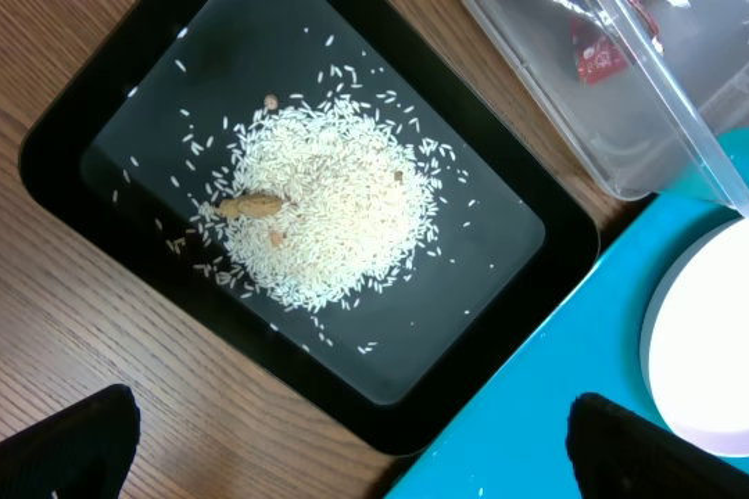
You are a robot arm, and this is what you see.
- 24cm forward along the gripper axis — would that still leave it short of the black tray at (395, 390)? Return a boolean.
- false
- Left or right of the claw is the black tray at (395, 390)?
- right
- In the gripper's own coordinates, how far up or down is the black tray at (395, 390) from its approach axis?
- down by 14.7cm
